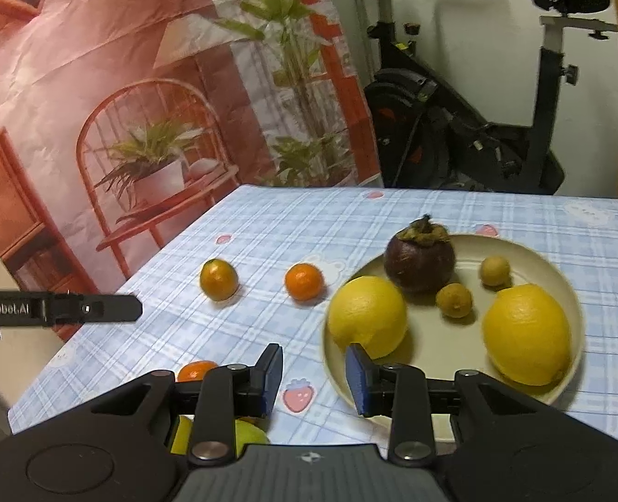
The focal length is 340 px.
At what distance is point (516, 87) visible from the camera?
36.73 inches

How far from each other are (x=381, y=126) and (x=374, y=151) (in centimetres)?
12.1

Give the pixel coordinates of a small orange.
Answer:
(303, 281)

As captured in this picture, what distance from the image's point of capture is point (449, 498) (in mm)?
40

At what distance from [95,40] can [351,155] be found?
0.876m

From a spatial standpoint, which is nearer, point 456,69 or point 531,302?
point 531,302

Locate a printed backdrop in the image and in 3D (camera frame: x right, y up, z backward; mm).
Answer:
[82,100], at (-563, 384, -664)

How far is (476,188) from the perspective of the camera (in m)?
1.153

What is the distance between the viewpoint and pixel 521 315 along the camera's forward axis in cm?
16.6

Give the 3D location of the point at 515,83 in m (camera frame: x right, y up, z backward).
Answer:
(0.705, 0.583, -0.927)

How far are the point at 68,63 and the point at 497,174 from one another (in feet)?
4.049

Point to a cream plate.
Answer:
(563,280)

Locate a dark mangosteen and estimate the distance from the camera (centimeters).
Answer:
[420, 257], 25.1 centimeters

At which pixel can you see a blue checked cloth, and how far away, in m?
(452,211), 0.378 m

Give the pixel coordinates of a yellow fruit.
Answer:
[249, 433]

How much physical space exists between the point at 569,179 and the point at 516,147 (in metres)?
0.321

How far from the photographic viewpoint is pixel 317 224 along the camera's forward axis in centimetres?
44.5

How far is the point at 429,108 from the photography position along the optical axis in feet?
3.258

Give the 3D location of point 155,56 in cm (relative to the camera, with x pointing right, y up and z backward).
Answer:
(-39.6, 50.8, -72.6)

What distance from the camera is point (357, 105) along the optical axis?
1080 millimetres

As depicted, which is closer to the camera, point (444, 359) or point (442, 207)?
point (444, 359)

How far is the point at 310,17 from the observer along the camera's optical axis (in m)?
0.893

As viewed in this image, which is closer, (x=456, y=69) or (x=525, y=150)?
(x=525, y=150)
